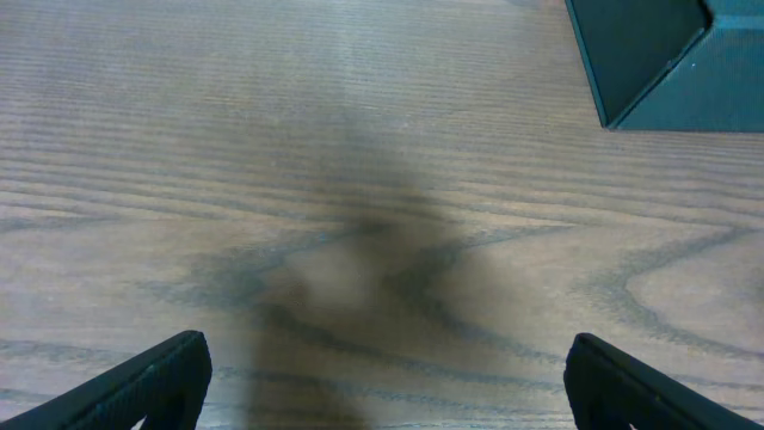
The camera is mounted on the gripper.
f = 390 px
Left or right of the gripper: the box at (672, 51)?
right

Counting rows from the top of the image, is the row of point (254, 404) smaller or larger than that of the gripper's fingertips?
larger

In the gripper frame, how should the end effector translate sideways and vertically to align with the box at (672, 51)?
right: 0.15m, up: 0.06m

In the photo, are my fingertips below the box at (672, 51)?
yes

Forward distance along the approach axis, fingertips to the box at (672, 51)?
0.14m

